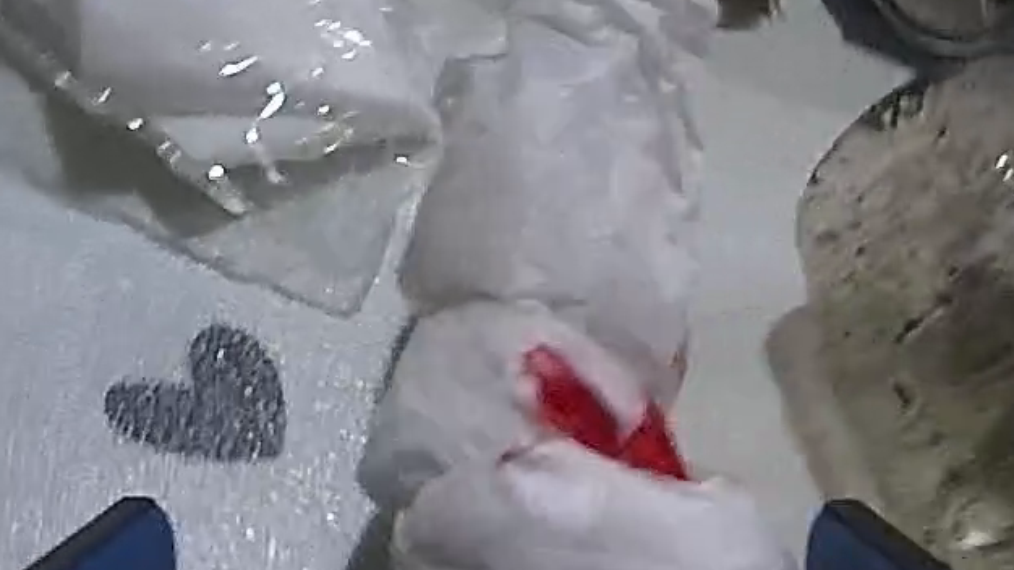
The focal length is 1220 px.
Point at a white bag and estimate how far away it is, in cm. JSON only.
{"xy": [562, 191], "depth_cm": 15.4}
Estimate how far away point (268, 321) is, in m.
0.20
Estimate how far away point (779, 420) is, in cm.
20.7
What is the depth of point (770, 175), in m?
0.25
